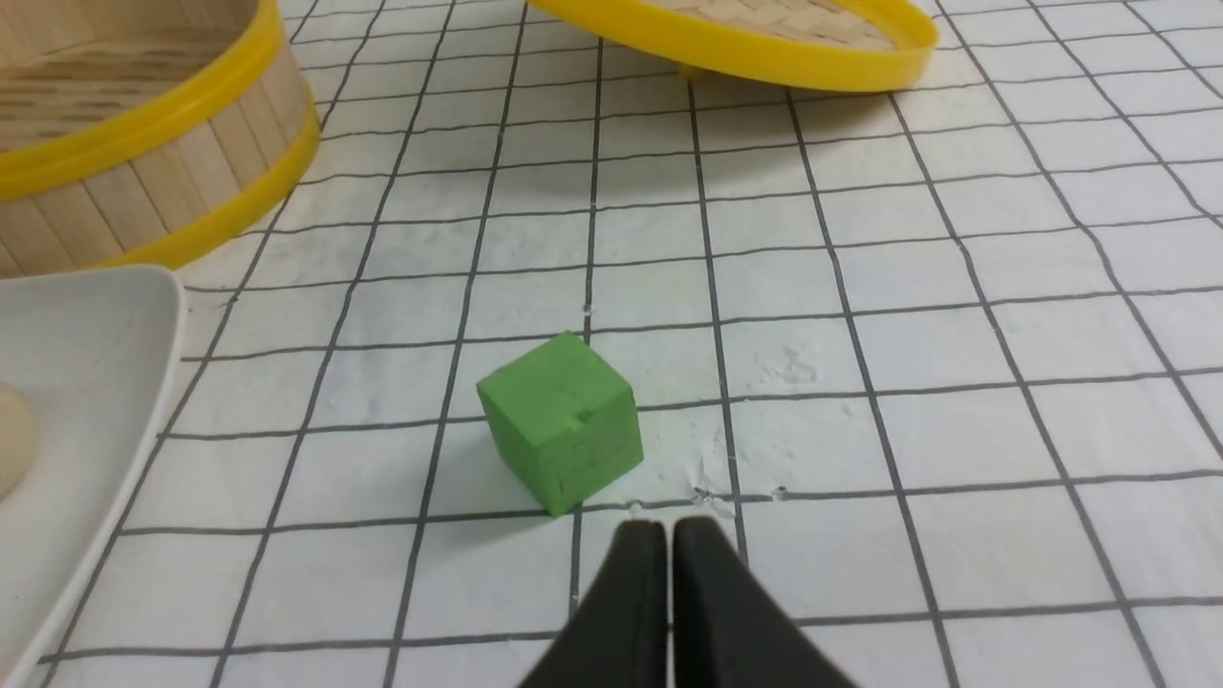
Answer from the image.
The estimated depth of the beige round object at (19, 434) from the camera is 11.0 inches.
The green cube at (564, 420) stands 1.5 inches high.
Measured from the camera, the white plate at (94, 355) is 12.9 inches away.
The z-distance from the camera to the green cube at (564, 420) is 9.7 inches.
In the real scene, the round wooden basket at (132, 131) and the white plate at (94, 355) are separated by 3.6 inches, point to point.
